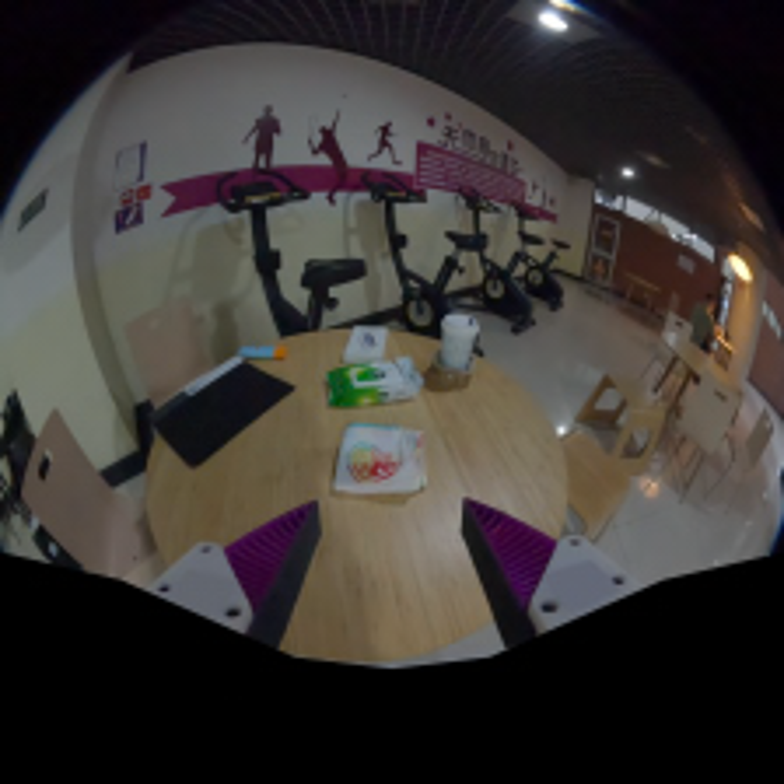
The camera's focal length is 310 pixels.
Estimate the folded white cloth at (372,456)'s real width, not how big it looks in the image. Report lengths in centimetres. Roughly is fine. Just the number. 15
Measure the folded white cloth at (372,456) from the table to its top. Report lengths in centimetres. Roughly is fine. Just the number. 3
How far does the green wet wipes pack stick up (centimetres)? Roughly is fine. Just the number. 5
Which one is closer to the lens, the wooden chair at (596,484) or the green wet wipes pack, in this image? green wet wipes pack
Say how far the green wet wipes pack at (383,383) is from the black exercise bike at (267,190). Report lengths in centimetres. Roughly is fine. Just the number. 144
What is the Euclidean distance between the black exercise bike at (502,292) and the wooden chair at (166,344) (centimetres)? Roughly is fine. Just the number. 320
